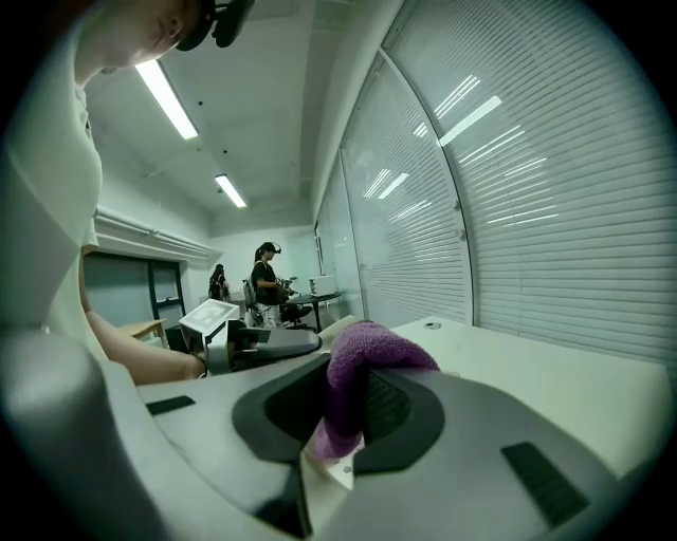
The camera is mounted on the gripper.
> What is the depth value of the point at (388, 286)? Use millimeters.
~1054 mm
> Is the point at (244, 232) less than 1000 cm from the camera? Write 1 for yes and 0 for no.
1
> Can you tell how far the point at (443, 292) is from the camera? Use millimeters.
~602 mm
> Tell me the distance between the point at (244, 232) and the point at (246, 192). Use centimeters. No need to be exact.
~111 cm
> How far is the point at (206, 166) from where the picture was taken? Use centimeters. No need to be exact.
~216 cm
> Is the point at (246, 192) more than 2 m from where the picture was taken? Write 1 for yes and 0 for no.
1
